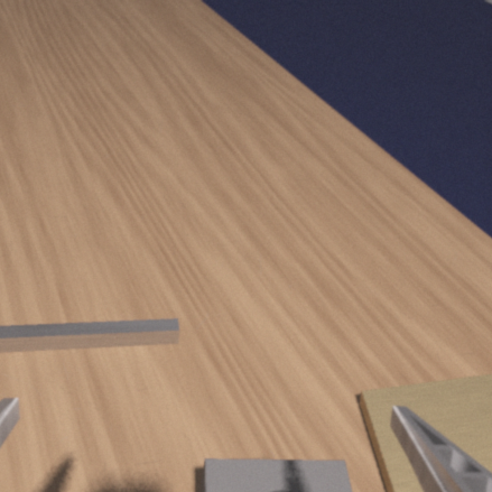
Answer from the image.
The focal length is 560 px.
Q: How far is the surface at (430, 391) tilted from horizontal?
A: around 12°
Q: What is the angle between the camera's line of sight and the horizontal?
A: around 38°
